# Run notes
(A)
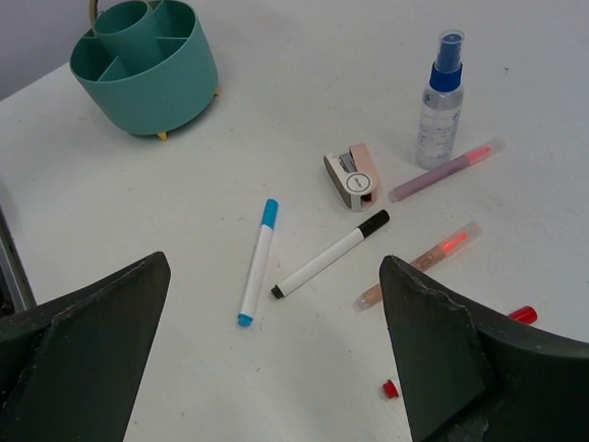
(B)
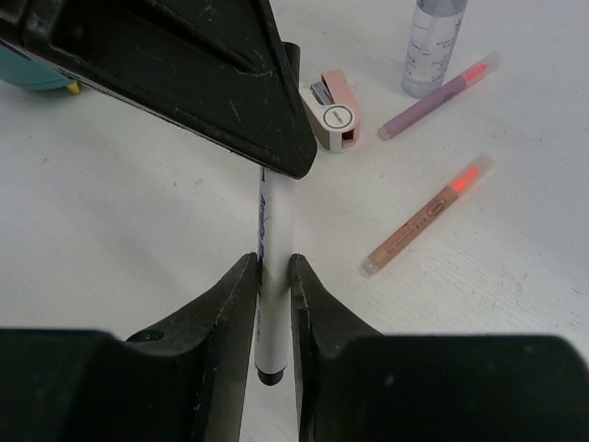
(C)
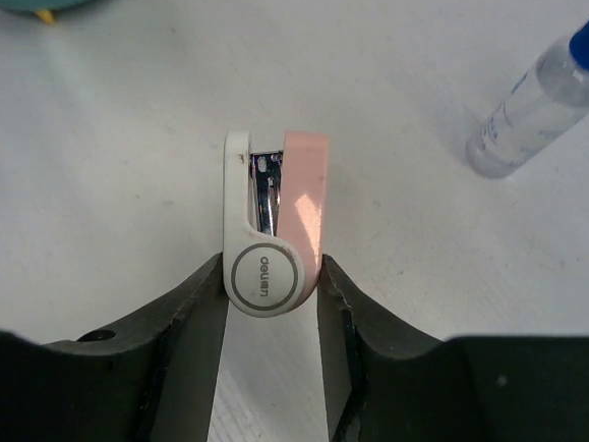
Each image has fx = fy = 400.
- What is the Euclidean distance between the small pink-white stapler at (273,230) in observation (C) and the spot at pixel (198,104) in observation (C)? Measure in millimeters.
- 156 mm.
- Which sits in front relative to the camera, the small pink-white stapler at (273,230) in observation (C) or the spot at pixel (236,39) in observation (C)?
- The small pink-white stapler at (273,230) in observation (C).
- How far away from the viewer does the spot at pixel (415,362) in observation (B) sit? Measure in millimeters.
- 33 mm.
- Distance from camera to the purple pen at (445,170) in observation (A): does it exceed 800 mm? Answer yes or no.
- No.
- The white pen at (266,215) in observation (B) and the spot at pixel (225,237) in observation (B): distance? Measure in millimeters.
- 152 mm.
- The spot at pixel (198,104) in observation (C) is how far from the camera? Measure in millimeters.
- 253 mm.
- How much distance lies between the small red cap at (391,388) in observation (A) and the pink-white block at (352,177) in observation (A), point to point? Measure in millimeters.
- 176 mm.
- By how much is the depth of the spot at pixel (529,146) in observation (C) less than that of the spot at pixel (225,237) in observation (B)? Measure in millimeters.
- 88 mm.
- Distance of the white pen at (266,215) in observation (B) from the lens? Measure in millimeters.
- 140 mm.
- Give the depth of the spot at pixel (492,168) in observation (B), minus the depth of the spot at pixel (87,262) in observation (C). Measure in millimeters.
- 62 mm.
